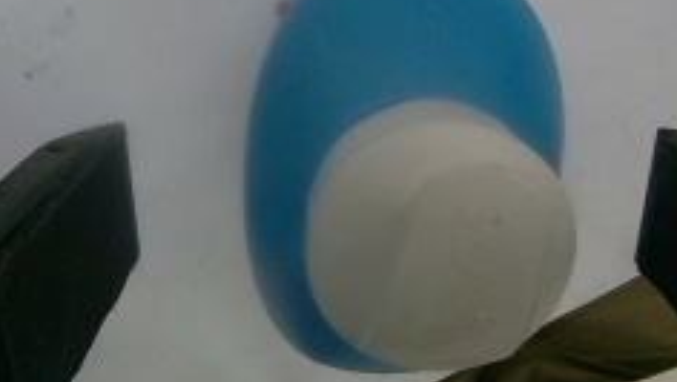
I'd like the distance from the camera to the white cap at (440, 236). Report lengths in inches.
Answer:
2.6 in
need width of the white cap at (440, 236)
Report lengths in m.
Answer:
0.032 m
